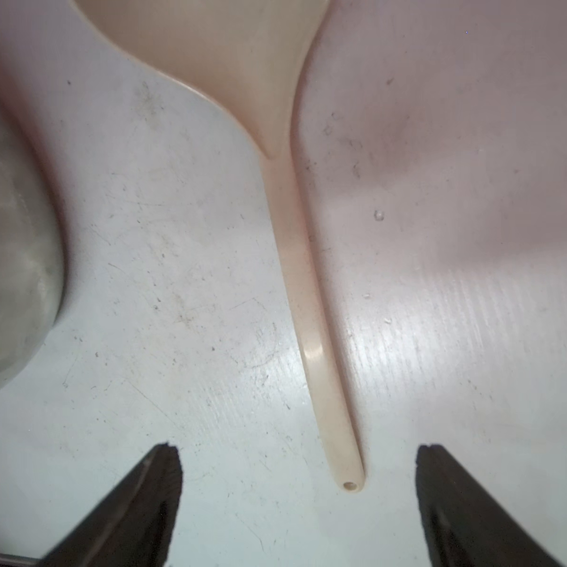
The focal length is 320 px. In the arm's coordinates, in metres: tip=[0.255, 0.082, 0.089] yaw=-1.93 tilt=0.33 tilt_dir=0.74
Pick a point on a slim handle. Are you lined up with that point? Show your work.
Slim handle: pixel (308, 320)
Where the gripper would land: (352, 332)
Offset right in the image ≈ -0.022 m
Offset up in the image ≈ 0.008 m
Image right, in the arm's axes = (cos(yaw), sin(yaw)) = (cos(-1.93), sin(-1.93)) = (-0.352, -0.936)
Image up, in the arm's axes = (-sin(yaw), cos(yaw)) = (0.936, -0.352)
Move = offset right × image right + offset up × image up = -0.022 × (-0.352, -0.936) + 0.008 × (0.936, -0.352) = (0.015, 0.018) m
New position = tip + move = (0.255, 0.082) + (0.015, 0.018) = (0.270, 0.100) m
Length of the move = √(0.015² + 0.018²) = 0.023 m
Lined up (within 0.02 m)? 0.023 ≥ 0.02, so no
